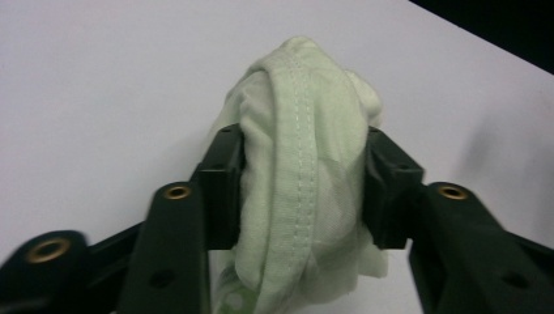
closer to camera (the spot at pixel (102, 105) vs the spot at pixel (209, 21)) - The spot at pixel (102, 105)
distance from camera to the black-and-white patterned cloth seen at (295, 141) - Not in frame
